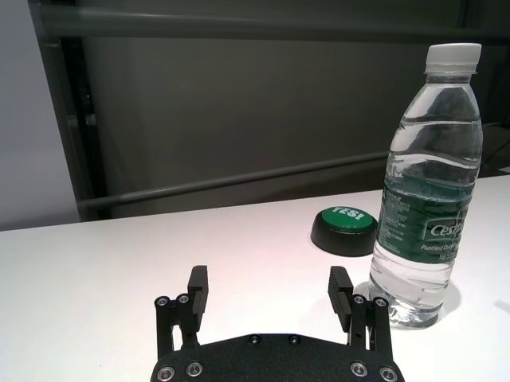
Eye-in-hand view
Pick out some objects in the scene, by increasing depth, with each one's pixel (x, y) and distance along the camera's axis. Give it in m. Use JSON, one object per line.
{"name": "clear plastic water bottle", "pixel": [433, 165], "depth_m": 0.221}
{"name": "green and black button", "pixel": [348, 231], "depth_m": 0.375}

